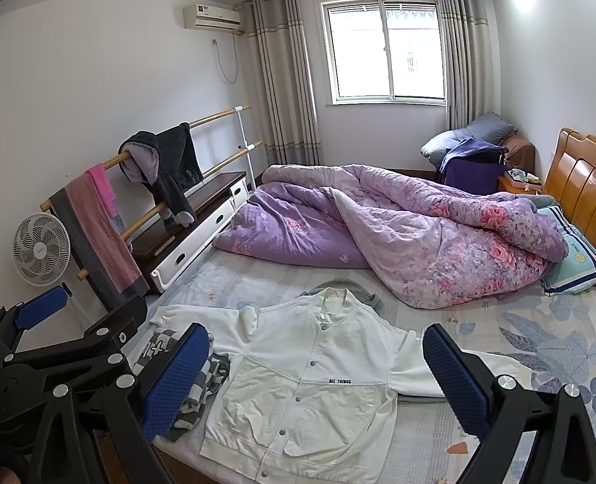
How far away from the viewer does point [211, 199] sit? Give it in m. Number only.
2.34
How far apart, point to point, are point [102, 192] and point [258, 263]? Give it in m. Number only.
1.12
What is the distance between the camera and point [102, 192]? Give it in m. Number only.
1.32
Tell me how far it is between point [432, 218] and point [211, 199]. Give it in m. Number only.
1.91
Please compare point [245, 338] and point [258, 263] and say which is nearer to the camera.
point [245, 338]
